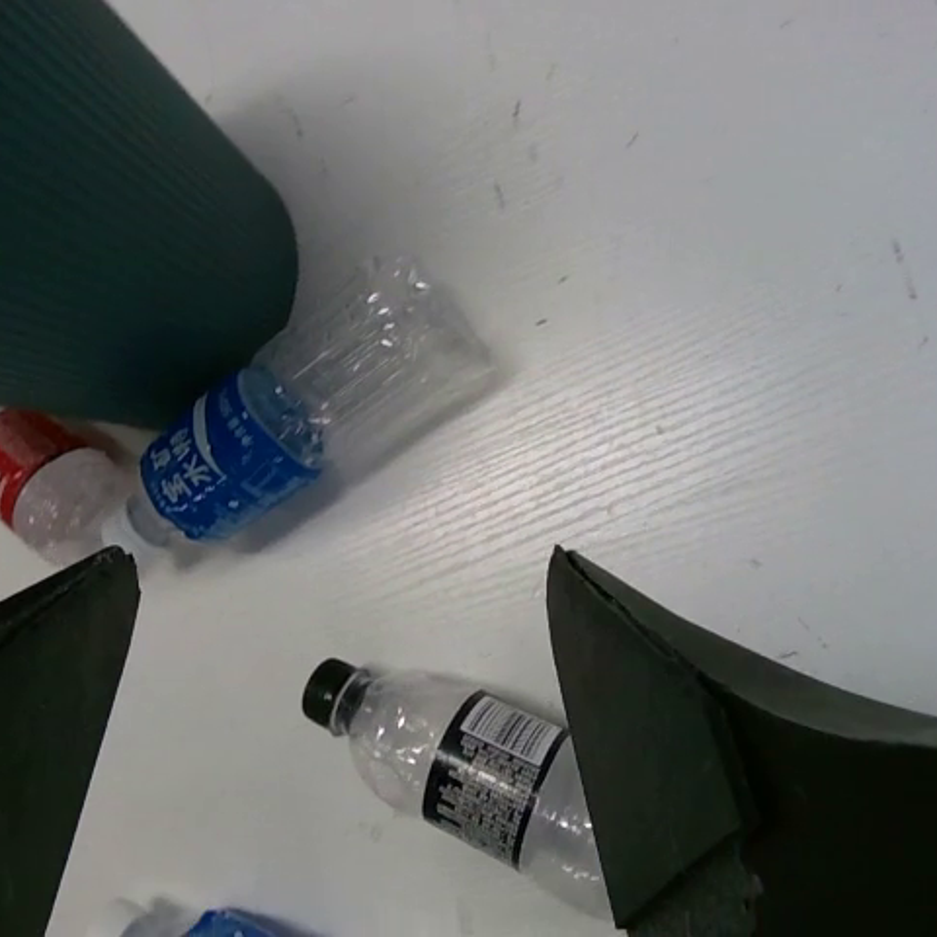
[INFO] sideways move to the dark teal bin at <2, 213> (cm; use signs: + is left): +11.2
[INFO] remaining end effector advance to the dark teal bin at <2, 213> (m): 0.134
